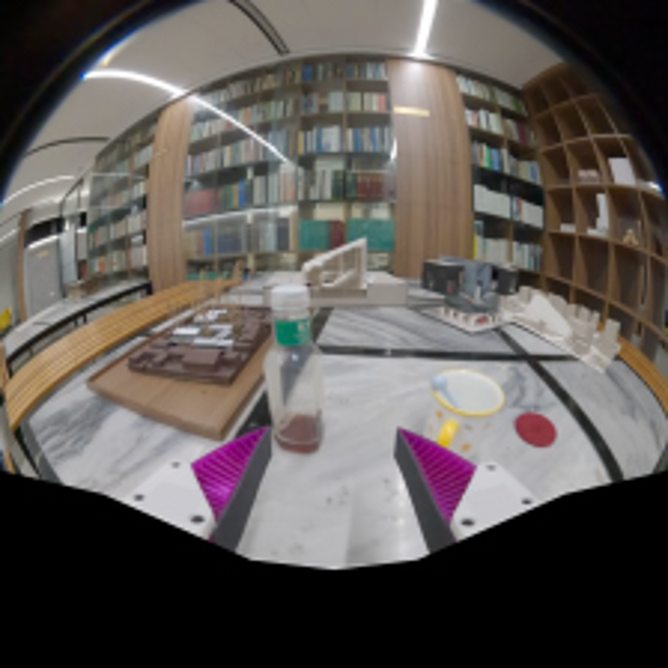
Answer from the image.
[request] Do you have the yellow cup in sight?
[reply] yes
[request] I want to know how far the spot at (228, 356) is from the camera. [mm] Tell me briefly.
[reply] Approximately 472 mm.
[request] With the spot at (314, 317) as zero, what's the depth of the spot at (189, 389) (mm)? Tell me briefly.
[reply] -426 mm, approximately.
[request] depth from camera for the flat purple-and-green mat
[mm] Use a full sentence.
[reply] I can't tell, because I don't see any flat purple-and-green mat.
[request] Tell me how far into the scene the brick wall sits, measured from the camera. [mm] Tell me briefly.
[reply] I don't see a brick wall.
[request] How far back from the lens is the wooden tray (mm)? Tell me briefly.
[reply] 382 mm from the camera.
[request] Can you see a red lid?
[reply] yes
